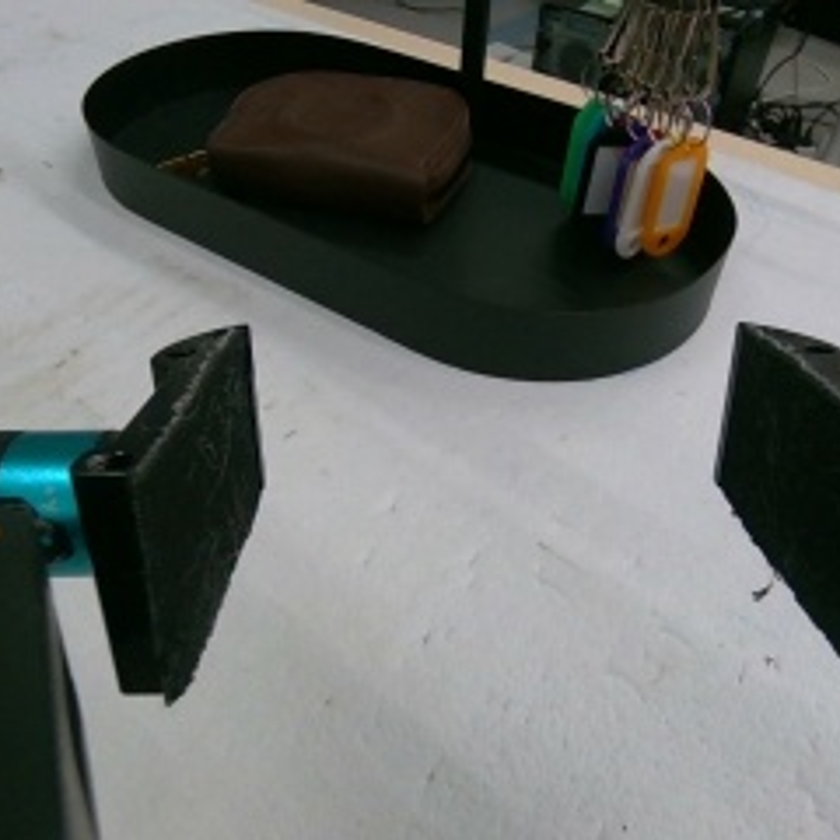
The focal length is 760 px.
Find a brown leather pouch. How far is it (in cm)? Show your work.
Position in the image: (334, 141)
Endpoints: (220, 123), (466, 158)
Span in the image = sqrt((466 - 220)^2 + (158 - 123)^2) = 248 px
Actual span ≈ 10.8 cm
Distance from the camera = focal length * actual span / span in the image = 760 * 10.8 / 248 = 33.1 cm
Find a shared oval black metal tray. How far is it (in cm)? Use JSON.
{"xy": [540, 288], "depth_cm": 29.5}
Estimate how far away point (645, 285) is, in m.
0.299
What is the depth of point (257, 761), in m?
0.167
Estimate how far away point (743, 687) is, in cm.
18.3
